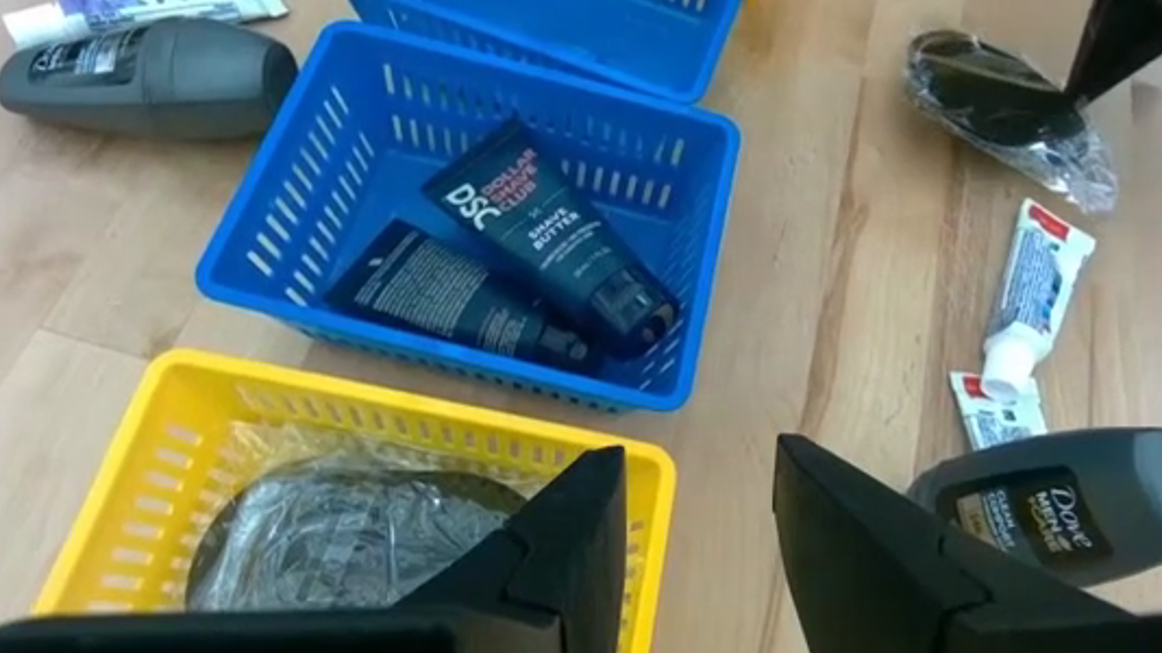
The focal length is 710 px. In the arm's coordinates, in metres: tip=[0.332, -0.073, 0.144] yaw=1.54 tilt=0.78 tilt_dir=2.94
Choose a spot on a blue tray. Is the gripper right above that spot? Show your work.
Blue tray: pixel (277, 244)
Where the gripper would land: (590, 566)
Error right in the image ≈ -0.111 m
Error up in the image ≈ 0.098 m
Image right, in the arm's axes = (cos(yaw), sin(yaw)) = (cos(1.54), sin(1.54)) = (0.031, 1.000)
Image up, in the arm's axes = (-sin(yaw), cos(yaw)) = (-1.000, 0.031)
Move = error right × image right + error up × image up = -0.111 × (0.031, 1.000) + 0.098 × (-1.000, 0.031) = (-0.101, -0.108) m
Goal = tip + move = (0.332, -0.073) + (-0.101, -0.108) = (0.231, -0.181) m
Length of the move = √((-0.101)² + (-0.108)²) = 0.148 m
Lined up (within 0.02 m)? 0.148 ≥ 0.02, so no
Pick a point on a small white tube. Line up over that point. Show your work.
Small white tube: pixel (146, 1)
Where the gripper would land: (590, 566)
Error right in the image ≈ -0.192 m
Error up in the image ≈ 0.221 m
Image right, in the arm's axes = (cos(yaw), sin(yaw)) = (cos(1.54), sin(1.54)) = (0.031, 1.000)
Image up, in the arm's axes = (-sin(yaw), cos(yaw)) = (-1.000, 0.031)
Move = error right × image right + error up × image up = -0.192 × (0.031, 1.000) + 0.221 × (-1.000, 0.031) = (-0.227, -0.185) m
Goal = tip + move = (0.332, -0.073) + (-0.227, -0.185) = (0.105, -0.258) m
Length of the move = √((-0.227)² + (-0.185)²) = 0.293 m
Already lined up (within 0.02 m)? 0.293 ≥ 0.02, so no
